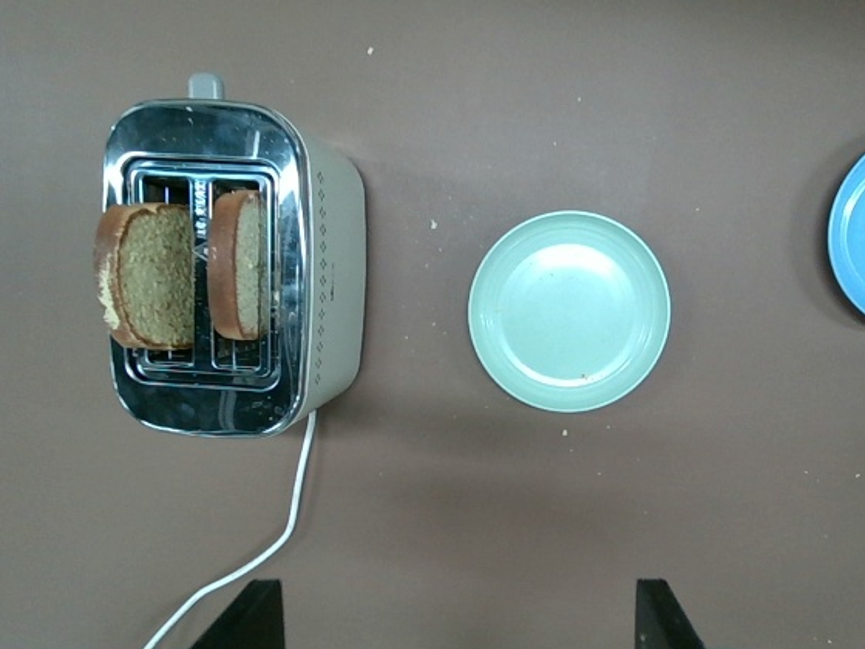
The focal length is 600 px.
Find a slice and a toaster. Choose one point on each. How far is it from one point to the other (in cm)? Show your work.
Slice: pixel (142, 254), depth ≈ 41.2 cm
Toaster: pixel (179, 150), depth ≈ 42.3 cm
Difference in the image plane ≈ 7.8 cm
Depth difference = 42.3 - 41.2 = 1.1 cm
Distance = √(difference in the image plane² + depth difference²) = √(7.8² + 1.1²) = 7.9 cm
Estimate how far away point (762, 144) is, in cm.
58.2
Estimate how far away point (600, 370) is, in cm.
61.2
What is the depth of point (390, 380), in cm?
63.0
